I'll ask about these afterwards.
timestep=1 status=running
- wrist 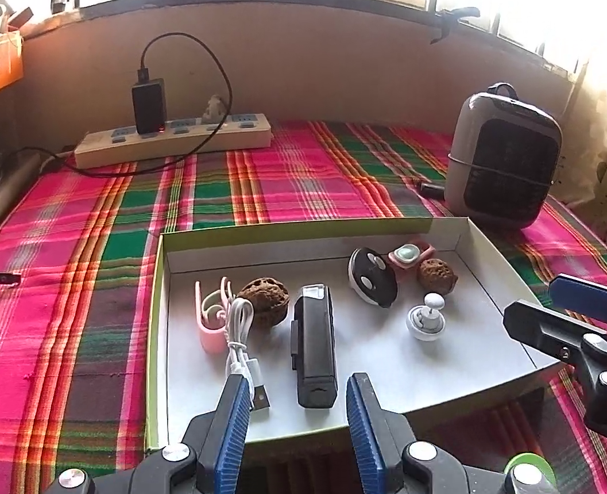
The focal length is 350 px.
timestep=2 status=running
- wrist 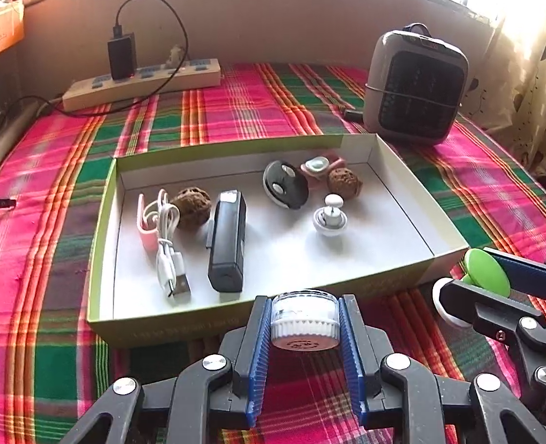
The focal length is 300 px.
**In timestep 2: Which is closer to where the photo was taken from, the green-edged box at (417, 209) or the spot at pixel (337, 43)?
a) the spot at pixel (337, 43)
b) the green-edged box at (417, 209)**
b)

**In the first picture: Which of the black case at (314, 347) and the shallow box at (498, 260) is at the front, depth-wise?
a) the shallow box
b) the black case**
b)

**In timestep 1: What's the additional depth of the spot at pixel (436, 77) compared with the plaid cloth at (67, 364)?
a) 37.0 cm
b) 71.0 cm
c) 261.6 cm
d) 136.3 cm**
a)

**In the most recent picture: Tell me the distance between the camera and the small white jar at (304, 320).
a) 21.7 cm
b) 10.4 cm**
b)

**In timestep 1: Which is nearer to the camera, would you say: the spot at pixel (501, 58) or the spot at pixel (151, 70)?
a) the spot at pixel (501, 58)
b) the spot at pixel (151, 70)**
b)

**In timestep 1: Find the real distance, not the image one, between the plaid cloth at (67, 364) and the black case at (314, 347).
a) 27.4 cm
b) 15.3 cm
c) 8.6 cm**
b)

